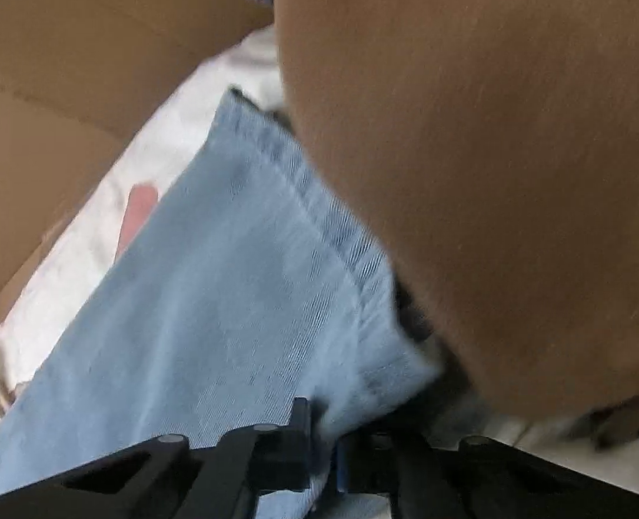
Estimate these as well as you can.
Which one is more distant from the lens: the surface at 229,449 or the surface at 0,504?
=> The surface at 229,449 sits farther back.
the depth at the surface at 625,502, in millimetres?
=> The camera is 52 mm from the surface at 625,502.
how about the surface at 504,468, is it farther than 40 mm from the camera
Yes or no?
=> Yes.
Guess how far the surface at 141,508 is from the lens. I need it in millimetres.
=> 58 mm or so.
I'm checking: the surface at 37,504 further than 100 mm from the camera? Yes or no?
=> No.
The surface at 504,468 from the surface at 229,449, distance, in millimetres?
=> Roughly 54 mm.
